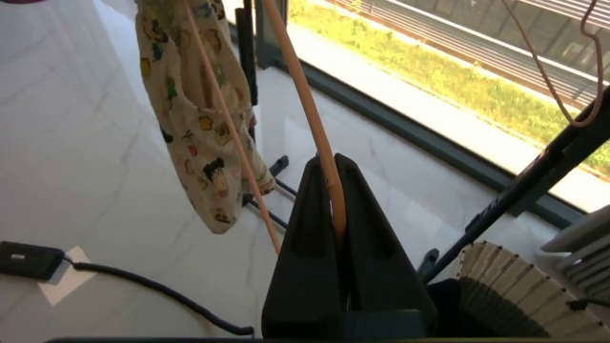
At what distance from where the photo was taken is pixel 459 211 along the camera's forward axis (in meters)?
1.104

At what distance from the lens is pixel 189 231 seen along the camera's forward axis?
1033 millimetres

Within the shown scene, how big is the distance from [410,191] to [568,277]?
654mm

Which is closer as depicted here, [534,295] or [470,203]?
[534,295]

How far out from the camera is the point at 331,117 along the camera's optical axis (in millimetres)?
1356

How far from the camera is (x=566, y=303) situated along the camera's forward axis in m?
0.706

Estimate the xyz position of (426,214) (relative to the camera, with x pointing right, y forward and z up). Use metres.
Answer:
(0.444, 1.106, -0.152)

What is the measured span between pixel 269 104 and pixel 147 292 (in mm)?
899

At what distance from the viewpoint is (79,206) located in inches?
41.56

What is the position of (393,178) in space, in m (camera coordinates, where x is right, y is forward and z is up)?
(0.346, 1.187, -0.024)

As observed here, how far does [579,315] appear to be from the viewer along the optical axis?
2.266 ft

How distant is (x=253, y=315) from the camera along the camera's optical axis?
895 millimetres

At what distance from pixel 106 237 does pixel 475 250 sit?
1104 millimetres

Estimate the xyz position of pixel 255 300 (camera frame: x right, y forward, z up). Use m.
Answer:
(-0.141, 0.919, -0.383)

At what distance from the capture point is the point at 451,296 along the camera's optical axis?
0.721 metres

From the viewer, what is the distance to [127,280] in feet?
3.056

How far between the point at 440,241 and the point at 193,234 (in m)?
0.840

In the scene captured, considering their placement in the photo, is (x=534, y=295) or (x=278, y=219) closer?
(x=534, y=295)

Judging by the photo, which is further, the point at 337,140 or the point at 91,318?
the point at 337,140

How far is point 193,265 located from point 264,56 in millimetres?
1000

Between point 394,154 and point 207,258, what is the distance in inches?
31.44
